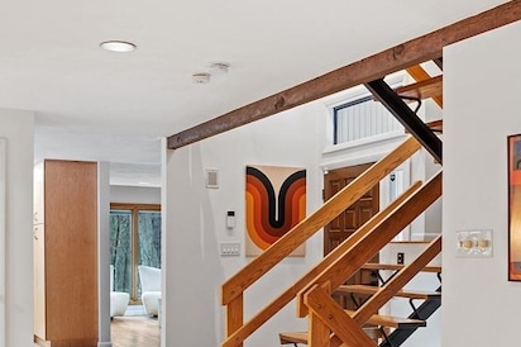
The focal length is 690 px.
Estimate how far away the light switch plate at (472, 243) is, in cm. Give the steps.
Edges: (456, 243), (493, 243)
Actual size ≈ 16.7 cm
Size in the image = 493 − 456 = 37 px
Depth = focal length × actual size / size in the image = 690 × 16.7 / 37 = 311.4 cm
